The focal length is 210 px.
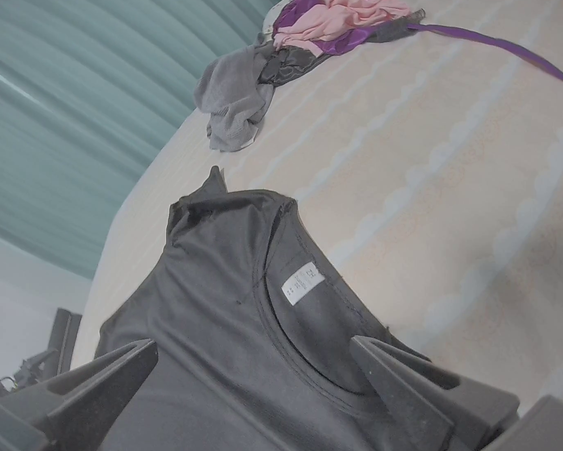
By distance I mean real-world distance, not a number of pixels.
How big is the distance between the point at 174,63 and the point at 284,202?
1510 mm

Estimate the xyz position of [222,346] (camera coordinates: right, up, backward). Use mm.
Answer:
(-52, -112, -174)

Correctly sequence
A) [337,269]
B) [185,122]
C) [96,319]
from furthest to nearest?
[185,122] > [96,319] > [337,269]

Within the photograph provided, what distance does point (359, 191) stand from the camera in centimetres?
17.5

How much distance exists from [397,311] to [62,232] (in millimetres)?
2570

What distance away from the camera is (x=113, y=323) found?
357 millimetres

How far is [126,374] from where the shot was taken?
0.06 m

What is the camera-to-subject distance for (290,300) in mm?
159

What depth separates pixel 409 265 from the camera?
12.7 centimetres

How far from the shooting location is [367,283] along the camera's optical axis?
0.14 meters

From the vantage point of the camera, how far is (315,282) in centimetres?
15.6

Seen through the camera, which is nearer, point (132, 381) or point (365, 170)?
point (132, 381)

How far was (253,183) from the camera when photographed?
0.28 m

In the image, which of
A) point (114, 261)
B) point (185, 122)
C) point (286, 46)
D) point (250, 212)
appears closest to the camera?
point (250, 212)

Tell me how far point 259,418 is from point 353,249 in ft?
0.48

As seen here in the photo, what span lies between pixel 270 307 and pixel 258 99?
0.37 m

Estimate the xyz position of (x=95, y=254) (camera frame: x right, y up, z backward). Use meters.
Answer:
(-1.988, -0.297, -1.745)

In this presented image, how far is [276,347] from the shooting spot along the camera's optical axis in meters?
0.15

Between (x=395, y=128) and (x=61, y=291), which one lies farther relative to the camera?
(x=61, y=291)

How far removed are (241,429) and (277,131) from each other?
1.162ft

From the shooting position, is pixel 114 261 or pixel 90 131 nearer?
pixel 114 261

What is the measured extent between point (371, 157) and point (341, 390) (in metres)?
0.18

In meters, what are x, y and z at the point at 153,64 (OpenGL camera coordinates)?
(-0.778, 1.063, -1.026)
